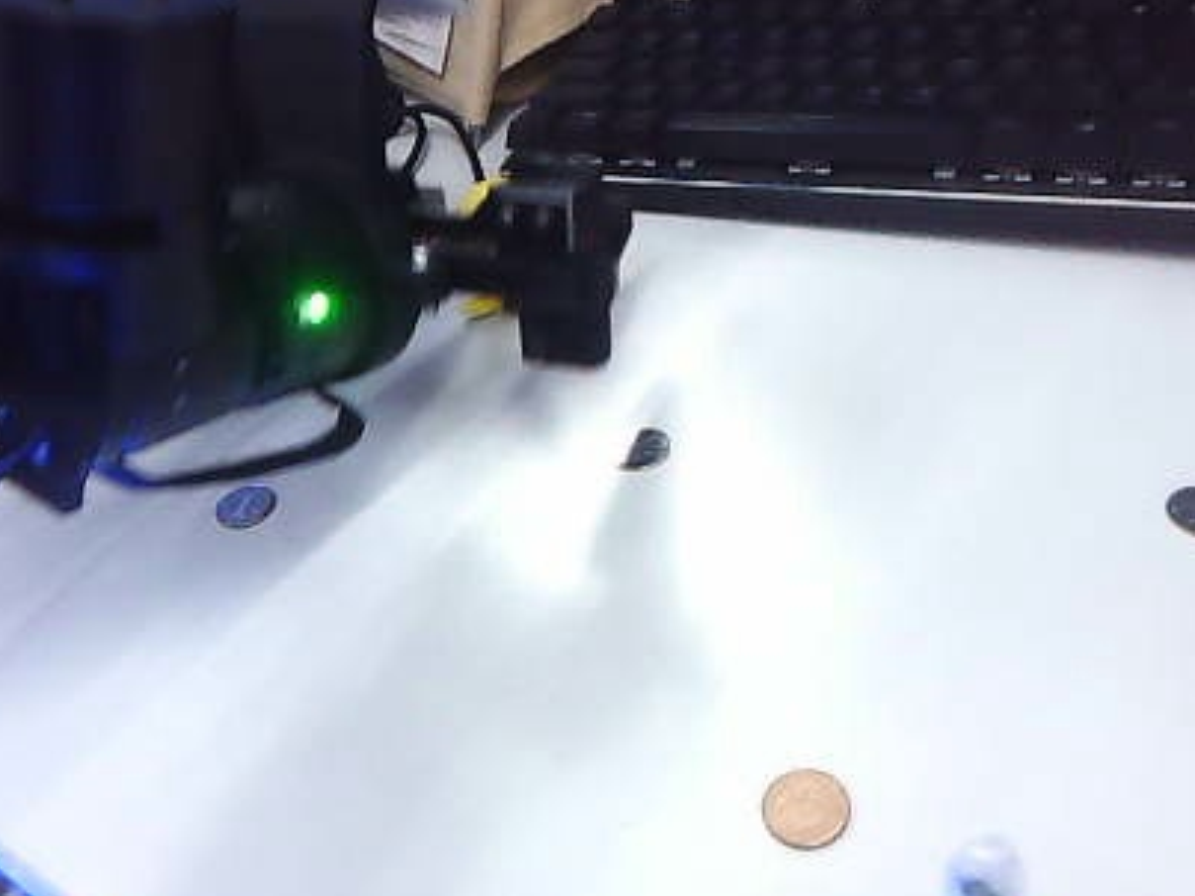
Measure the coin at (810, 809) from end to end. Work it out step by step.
True size ~ 2.1 cm
Endpoints: (760, 809), (852, 809)
Size in the image = 852 - 760 = 92 px
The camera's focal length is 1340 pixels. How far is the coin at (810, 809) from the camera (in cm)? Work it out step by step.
Depth = focal length * true size / size in the image = 1340 * 2.1 / 92 = 30.6 cm
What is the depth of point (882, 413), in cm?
41.4
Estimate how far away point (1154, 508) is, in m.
0.363
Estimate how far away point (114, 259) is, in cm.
28.8
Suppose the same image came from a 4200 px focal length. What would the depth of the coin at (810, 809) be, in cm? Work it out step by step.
Depth = focal length * true size / size in the image = 4200 * 2.1 / 92 = 95.9 cm
